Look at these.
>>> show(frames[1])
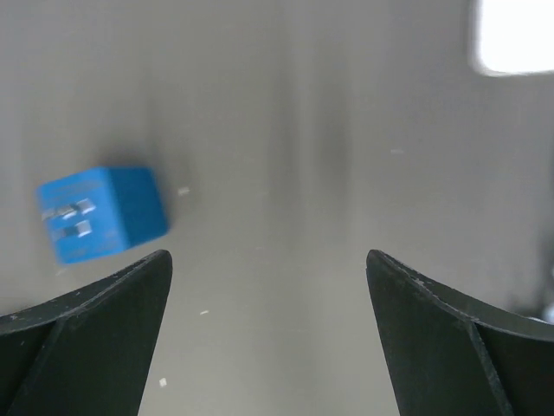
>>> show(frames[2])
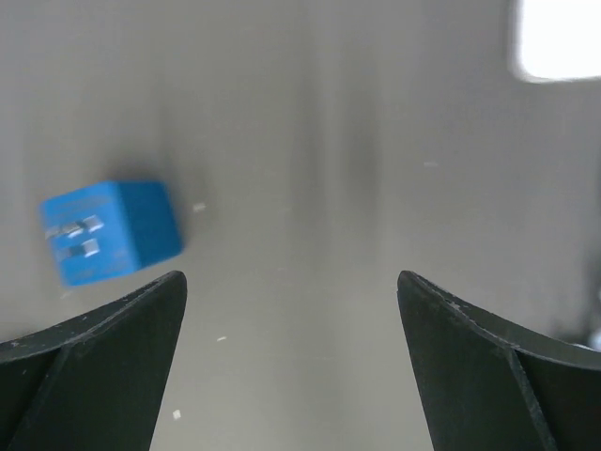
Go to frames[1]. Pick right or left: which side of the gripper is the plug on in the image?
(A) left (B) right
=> (A)
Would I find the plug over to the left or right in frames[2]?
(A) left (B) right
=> (A)
